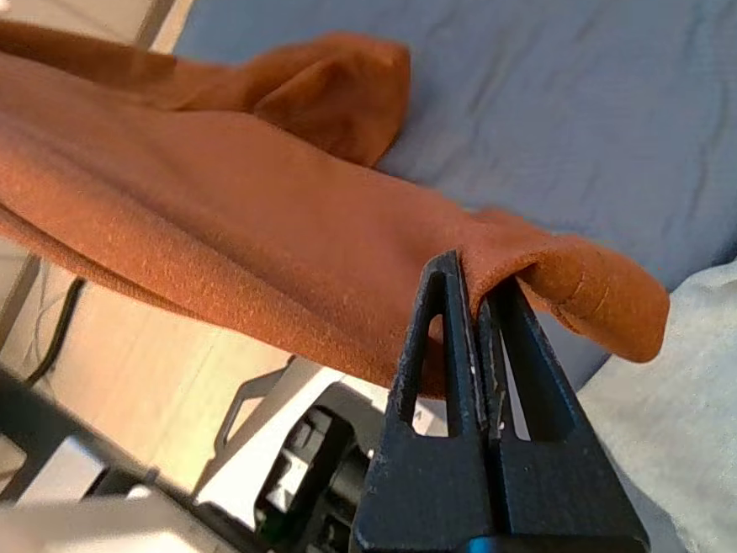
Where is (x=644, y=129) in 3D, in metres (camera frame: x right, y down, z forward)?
(0.223, -0.119, 0.416)

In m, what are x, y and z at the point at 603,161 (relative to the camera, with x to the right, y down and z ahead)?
(0.194, -0.095, 0.429)

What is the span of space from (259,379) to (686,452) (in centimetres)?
76.9

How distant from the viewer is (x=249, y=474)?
97.8cm

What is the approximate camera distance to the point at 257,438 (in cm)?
97.4

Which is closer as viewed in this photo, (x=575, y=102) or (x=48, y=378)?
(x=575, y=102)

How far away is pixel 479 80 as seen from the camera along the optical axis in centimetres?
48.2

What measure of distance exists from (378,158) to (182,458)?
1.099 meters

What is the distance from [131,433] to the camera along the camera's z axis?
1.406 meters

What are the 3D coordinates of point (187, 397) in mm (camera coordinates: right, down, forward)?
(-431, 291, 1342)

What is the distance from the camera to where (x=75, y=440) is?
0.536m

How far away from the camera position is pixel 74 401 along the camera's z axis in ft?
4.860

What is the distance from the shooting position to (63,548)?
12.94 inches

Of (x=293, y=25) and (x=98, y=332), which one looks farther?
(x=98, y=332)

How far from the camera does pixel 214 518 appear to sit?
515mm

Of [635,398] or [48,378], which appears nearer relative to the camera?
[635,398]

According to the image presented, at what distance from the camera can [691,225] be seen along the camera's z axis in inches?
15.87

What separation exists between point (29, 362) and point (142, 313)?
387 mm

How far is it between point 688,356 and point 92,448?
525 mm

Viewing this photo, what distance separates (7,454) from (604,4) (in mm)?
691

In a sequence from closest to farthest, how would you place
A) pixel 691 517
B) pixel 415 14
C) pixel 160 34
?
pixel 691 517 < pixel 415 14 < pixel 160 34

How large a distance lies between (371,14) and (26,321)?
55.77 inches

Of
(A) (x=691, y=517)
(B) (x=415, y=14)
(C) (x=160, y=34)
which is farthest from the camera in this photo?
(C) (x=160, y=34)
